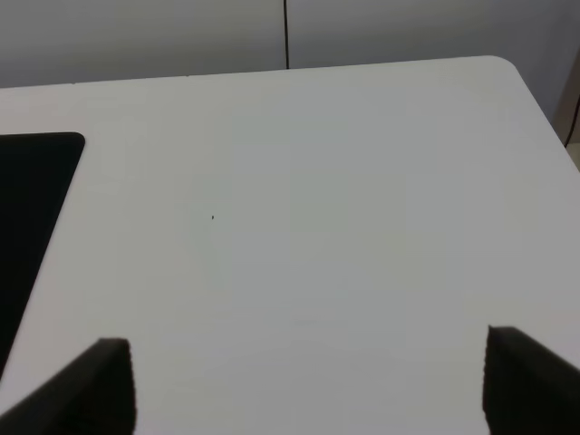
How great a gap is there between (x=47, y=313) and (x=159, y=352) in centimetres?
11.0

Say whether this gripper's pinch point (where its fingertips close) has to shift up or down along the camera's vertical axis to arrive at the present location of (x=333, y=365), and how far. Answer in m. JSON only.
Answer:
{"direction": "down", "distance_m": 0.077}

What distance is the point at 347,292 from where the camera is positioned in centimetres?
45.5

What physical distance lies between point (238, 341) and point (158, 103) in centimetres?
35.7

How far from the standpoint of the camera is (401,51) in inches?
31.28

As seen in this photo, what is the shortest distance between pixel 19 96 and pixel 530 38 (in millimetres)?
702

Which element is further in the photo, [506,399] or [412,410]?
[412,410]

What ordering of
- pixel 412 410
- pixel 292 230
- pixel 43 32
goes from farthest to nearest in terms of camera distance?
pixel 43 32 → pixel 292 230 → pixel 412 410

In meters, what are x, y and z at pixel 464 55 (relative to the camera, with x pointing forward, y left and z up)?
(0.806, -0.258, 0.242)

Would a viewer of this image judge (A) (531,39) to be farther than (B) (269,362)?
Yes

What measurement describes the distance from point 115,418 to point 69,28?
2.484 feet

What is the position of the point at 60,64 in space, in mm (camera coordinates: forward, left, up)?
(786, 324, 223)

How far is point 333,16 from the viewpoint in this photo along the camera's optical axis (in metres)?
0.756

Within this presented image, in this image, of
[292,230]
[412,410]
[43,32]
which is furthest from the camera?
[43,32]

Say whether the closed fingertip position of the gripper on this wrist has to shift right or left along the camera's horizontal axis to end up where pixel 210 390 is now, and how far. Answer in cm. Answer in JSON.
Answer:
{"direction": "left", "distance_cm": 6.1}

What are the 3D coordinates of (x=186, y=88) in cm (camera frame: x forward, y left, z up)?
(68.9, 12.8, 16.7)

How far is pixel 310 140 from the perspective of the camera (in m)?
0.601

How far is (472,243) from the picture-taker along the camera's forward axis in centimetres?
48.4

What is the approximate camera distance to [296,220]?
0.516 metres

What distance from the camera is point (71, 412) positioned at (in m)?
0.091

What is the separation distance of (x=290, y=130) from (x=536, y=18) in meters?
0.422

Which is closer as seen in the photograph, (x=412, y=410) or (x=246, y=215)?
(x=412, y=410)

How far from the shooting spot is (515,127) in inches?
23.43

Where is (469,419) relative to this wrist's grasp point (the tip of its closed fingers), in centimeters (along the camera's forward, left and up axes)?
(25.5, -11.9, -10.4)

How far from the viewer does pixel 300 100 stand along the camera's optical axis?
656 millimetres

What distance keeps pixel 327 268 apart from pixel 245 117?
0.246 m

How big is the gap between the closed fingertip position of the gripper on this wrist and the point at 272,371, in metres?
0.301
